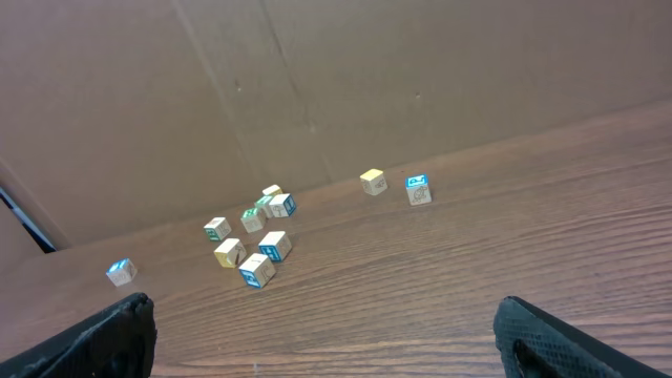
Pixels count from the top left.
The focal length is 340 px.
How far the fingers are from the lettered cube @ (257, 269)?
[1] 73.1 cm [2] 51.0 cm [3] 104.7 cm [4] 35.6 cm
4
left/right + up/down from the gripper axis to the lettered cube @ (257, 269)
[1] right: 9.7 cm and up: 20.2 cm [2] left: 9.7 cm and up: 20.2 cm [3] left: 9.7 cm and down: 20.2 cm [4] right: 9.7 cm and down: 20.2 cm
3
